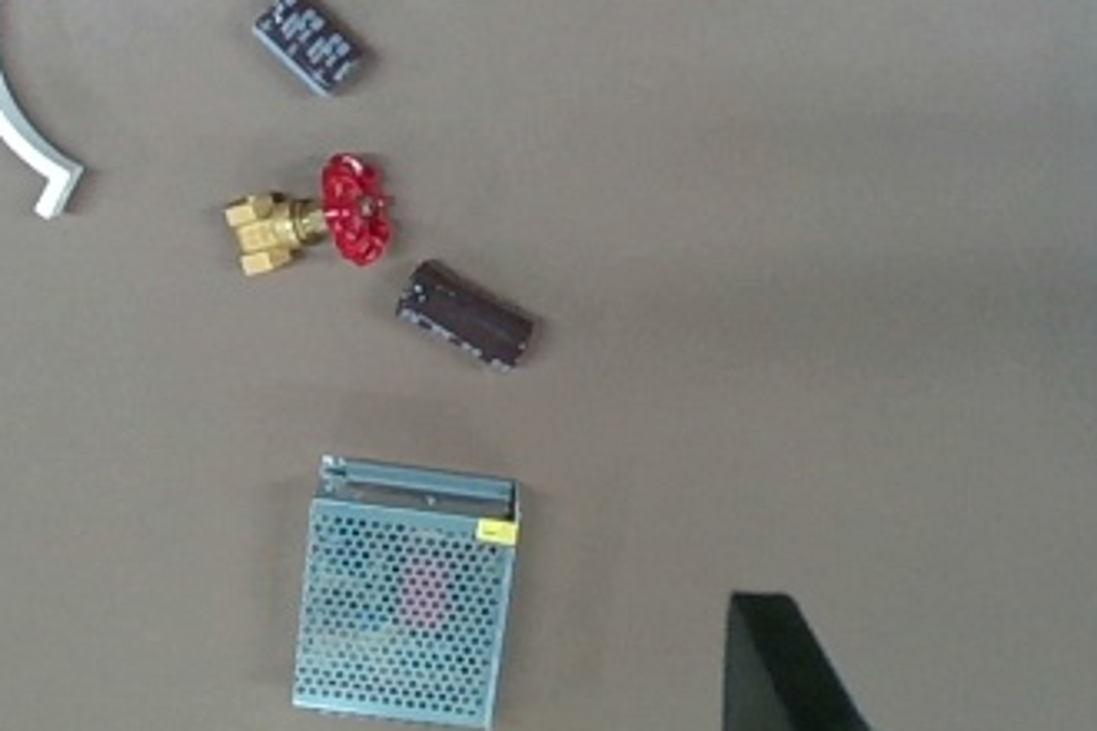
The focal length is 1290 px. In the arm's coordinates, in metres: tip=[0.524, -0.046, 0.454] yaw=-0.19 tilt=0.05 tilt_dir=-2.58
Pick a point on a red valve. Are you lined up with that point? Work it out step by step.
Red valve: at (354, 204)
Going straight down, the gripper lands at: (443, 186)
Gap right in the picture ~ -0.039 m
Gap up in the picture ~ -0.002 m
Picture right, in the arm's axes = (cos(yaw), sin(yaw)) = (cos(-0.19), sin(-0.19)) = (0.982, -0.189)
Picture up, in the arm's axes = (-sin(yaw), cos(yaw)) = (0.189, 0.982)
Move = gap right * picture right + gap up * picture up = -0.039 * (0.982, -0.189) + (-0.002) * (0.189, 0.982) = (-0.039, 0.005) m
Target = tip + move = (0.524, -0.046) + (-0.039, 0.005) = (0.485, -0.041) m
Length of the move = sqrt((-0.039)**2 + 0.005**2) = 0.039 m
Lined up (within 0.02 m)? 0.039 >= 0.02, so no
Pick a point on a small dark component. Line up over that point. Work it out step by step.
Small dark component: at (440, 304)
Going straight down, the gripper lands at: (443, 186)
Gap right in the picture ~ -0.002 m
Gap up in the picture ~ -0.054 m
Picture right, in the arm's axes = (cos(yaw), sin(yaw)) = (cos(-0.19), sin(-0.19)) = (0.982, -0.189)
Picture up, in the arm's axes = (-sin(yaw), cos(yaw)) = (0.189, 0.982)
Move = gap right * picture right + gap up * picture up = -0.002 * (0.982, -0.189) + (-0.054) * (0.189, 0.982) = (-0.012, -0.053) m
Target = tip + move = (0.524, -0.046) + (-0.012, -0.053) = (0.512, -0.099) m
Length of the move = sqrt((-0.012)**2 + (-0.053)**2) = 0.054 m
Lined up before the move (within 0.02 m)? 0.054 >= 0.02, so no
